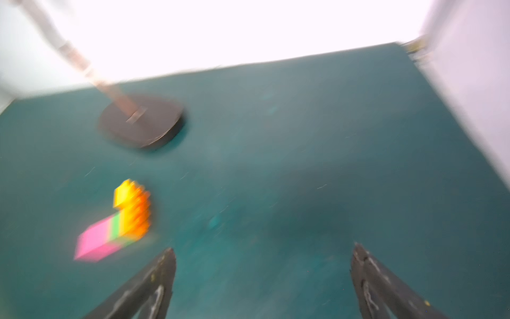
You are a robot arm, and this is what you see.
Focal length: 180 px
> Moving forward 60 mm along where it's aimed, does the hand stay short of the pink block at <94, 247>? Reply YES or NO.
YES
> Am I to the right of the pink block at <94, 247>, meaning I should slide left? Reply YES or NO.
YES
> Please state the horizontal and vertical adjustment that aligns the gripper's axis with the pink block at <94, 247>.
239 mm left, 139 mm down
